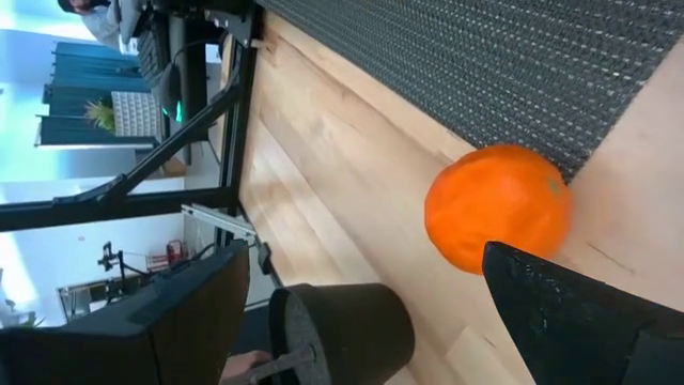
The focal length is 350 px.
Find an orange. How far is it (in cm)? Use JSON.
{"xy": [497, 209], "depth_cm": 16.4}
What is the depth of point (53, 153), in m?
4.195
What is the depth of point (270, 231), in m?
0.579
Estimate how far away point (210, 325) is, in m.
0.078
